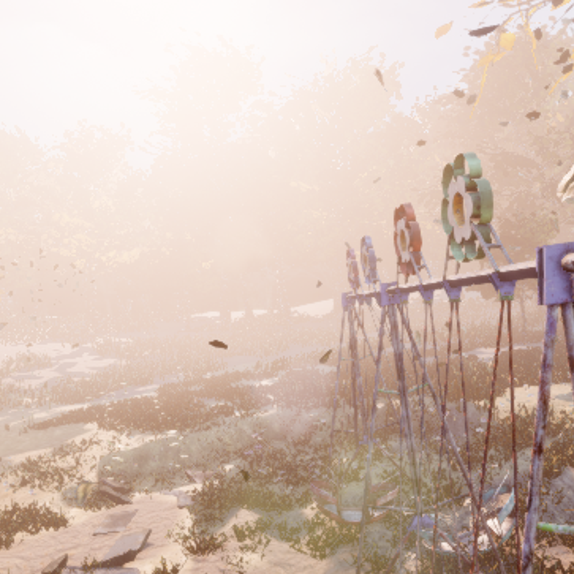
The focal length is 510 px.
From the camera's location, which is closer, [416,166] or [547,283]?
[547,283]

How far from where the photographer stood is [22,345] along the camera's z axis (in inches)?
2348

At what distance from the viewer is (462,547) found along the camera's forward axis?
1156 centimetres

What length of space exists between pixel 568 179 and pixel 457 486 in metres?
13.1

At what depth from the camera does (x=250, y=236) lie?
63.6 metres

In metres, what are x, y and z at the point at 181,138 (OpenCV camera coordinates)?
(-15.59, -21.48, 73.74)

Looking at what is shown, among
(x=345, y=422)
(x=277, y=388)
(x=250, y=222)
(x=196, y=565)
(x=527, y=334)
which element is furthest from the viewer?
(x=250, y=222)

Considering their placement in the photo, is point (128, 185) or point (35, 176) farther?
point (128, 185)

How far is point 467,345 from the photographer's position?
38.9 m

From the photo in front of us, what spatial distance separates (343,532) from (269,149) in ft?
202

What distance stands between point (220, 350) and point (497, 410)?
37.9 meters

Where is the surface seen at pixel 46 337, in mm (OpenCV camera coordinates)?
(-31462, 6637, 64183)

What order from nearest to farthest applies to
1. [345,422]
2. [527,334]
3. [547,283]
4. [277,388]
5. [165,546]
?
[547,283] < [165,546] < [345,422] < [277,388] < [527,334]

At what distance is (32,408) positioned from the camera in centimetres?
3679

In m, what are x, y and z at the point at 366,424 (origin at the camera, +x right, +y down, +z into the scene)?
(2.40, 4.27, 15.61)

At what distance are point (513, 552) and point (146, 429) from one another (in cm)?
1690

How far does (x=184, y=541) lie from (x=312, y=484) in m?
3.86

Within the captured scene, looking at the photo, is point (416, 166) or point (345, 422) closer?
point (345, 422)

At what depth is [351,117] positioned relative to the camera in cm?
6804

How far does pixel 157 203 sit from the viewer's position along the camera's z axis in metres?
66.4

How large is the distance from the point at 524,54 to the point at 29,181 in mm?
55890

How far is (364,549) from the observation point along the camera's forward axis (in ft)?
40.9

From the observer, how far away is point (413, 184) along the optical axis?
69.9m
